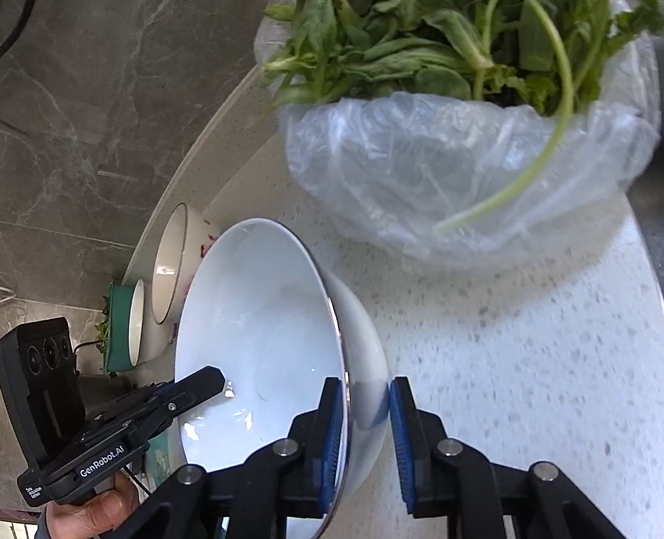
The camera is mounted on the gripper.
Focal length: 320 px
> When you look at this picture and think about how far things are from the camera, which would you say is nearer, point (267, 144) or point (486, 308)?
point (486, 308)
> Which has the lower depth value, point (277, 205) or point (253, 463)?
point (253, 463)
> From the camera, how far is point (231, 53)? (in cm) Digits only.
21.1
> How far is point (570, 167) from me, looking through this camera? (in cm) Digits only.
7.1
